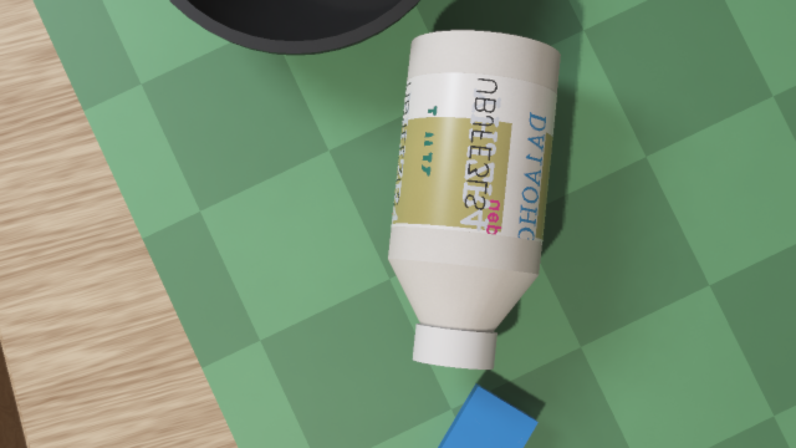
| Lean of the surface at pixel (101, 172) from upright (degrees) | 90 degrees |
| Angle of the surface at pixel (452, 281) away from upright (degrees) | 55 degrees |
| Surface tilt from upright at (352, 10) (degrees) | 43 degrees |
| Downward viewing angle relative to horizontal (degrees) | 87 degrees |
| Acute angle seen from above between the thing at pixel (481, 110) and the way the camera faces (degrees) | 10 degrees |
